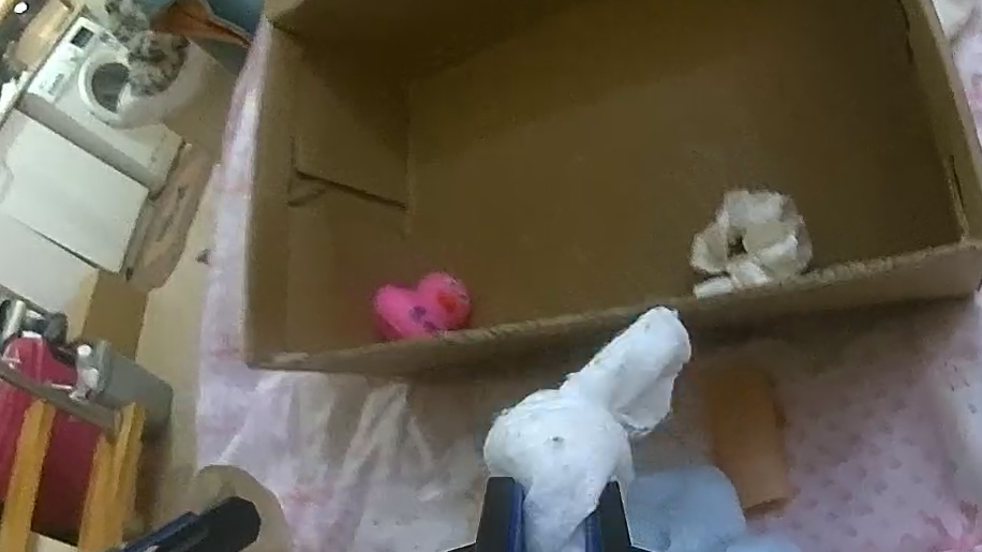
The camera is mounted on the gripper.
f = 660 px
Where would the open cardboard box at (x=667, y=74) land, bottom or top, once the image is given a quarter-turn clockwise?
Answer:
Bottom
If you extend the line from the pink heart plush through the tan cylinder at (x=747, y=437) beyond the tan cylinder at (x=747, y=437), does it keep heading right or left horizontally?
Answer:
Right
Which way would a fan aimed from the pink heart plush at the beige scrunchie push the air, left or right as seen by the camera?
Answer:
Right
